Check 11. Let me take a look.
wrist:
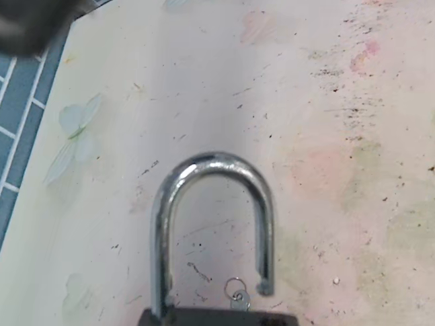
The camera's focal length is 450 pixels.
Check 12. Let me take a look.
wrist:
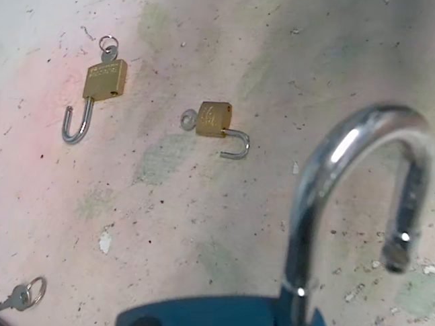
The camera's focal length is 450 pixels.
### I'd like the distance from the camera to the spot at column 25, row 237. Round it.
about 35 centimetres

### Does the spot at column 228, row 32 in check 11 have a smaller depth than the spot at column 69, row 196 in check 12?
no

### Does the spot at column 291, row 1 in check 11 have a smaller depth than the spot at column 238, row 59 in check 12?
no

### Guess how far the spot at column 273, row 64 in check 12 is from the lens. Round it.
about 29 centimetres

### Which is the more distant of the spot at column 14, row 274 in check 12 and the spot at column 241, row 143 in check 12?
the spot at column 14, row 274 in check 12

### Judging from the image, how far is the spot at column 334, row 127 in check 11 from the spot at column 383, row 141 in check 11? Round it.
about 4 centimetres

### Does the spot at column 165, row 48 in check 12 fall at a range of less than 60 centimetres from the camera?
yes

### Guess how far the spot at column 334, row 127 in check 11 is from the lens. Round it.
about 34 centimetres

